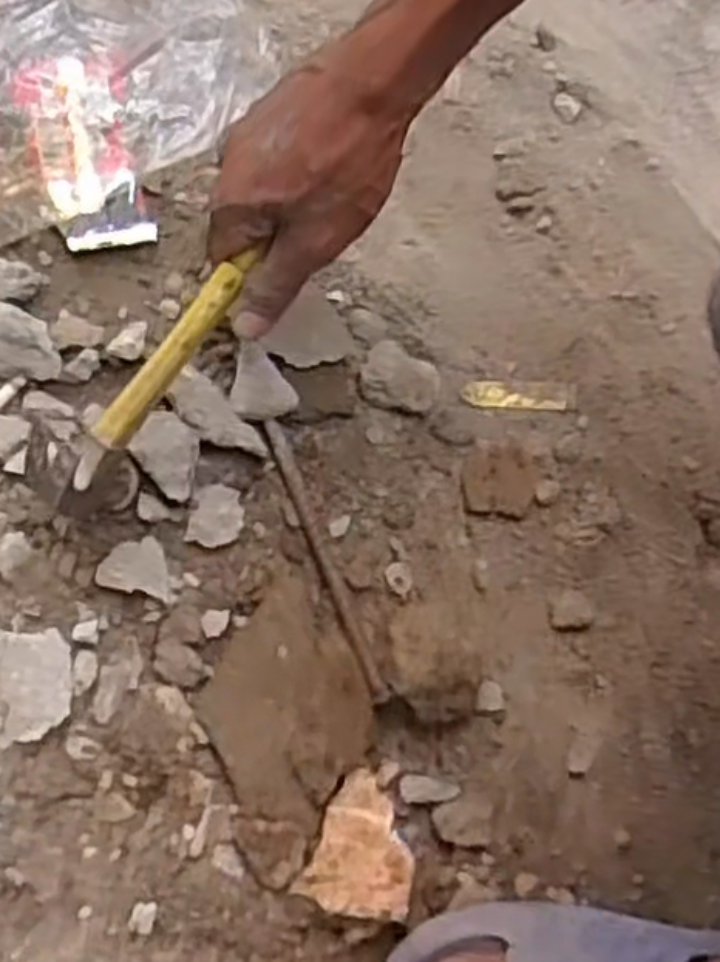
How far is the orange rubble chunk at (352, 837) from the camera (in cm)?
53.1
